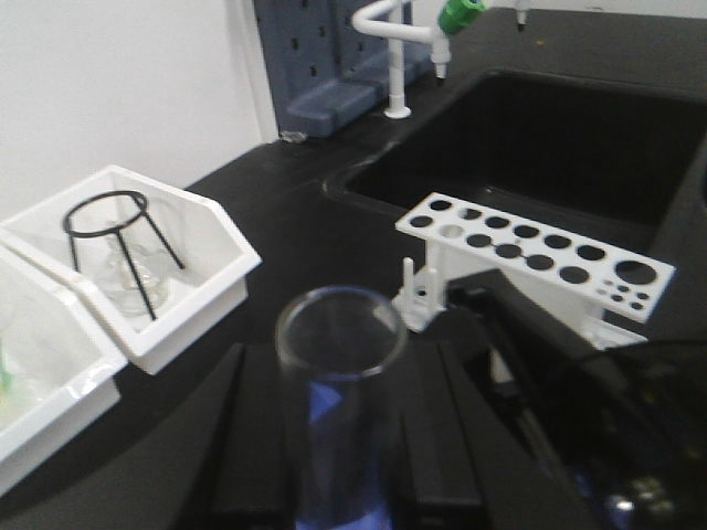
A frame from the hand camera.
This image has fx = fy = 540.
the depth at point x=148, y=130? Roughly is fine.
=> 0.75 m
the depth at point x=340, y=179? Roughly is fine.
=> 0.79 m
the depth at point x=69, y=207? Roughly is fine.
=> 0.62 m
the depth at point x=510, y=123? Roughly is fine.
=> 1.04 m
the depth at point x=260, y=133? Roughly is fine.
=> 0.91 m
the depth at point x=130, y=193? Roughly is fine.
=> 0.56 m
